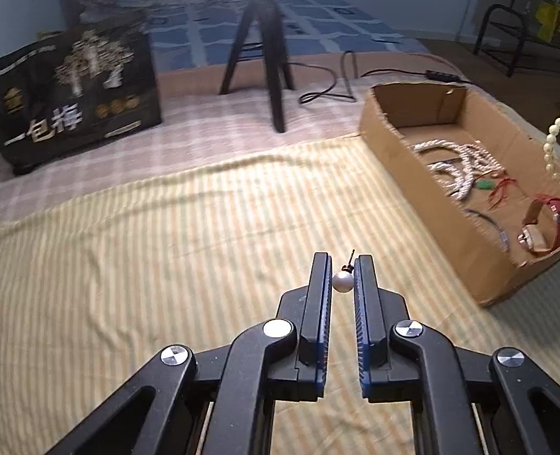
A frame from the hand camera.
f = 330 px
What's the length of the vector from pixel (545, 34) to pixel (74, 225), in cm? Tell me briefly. Pixel (545, 34) and pixel (74, 225) are 243.6 cm apart.
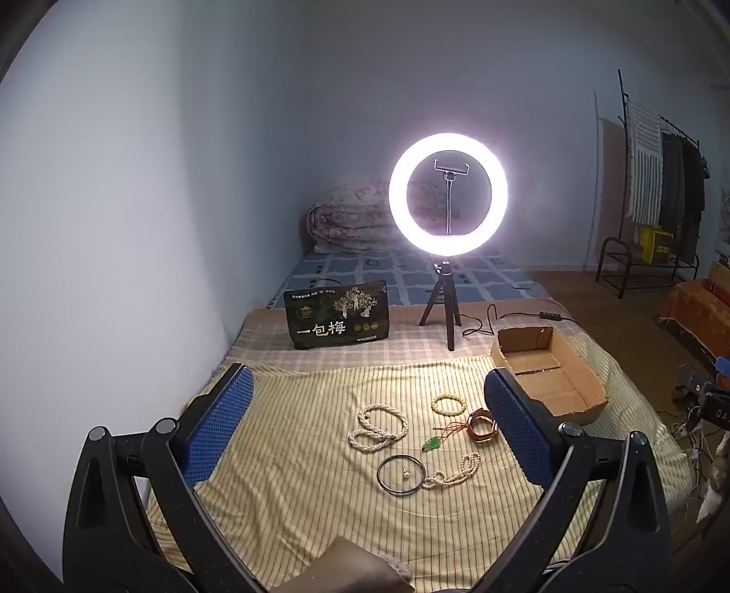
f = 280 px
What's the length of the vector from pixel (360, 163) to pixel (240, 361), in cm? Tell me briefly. Pixel (360, 163) and pixel (240, 361) are 143.8 cm apart.
